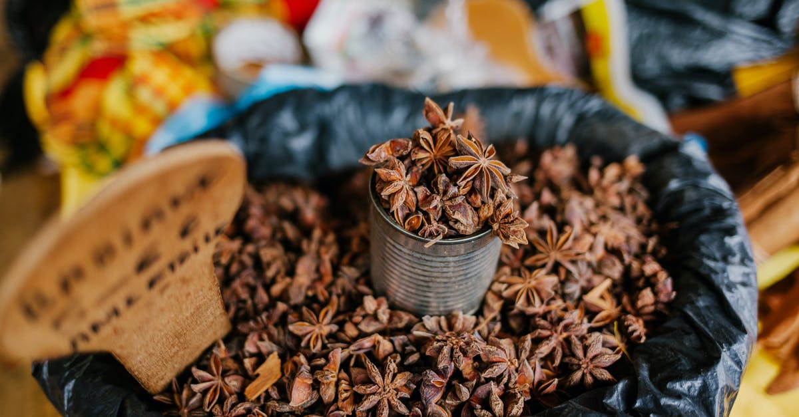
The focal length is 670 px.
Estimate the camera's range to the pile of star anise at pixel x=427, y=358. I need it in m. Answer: Somewhere near 0.335 m.
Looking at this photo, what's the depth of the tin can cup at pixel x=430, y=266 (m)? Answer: The depth is 0.320 m.
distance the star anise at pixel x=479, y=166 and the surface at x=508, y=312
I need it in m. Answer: Somewhere around 0.095 m.
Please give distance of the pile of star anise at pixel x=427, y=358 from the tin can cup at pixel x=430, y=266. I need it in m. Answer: Just about 0.050 m.
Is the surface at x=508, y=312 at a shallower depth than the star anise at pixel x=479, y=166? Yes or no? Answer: No.
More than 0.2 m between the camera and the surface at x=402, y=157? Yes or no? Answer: Yes.
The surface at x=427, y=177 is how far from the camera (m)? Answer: 0.328 m from the camera.
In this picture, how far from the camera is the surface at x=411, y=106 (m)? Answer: 0.449 m from the camera.
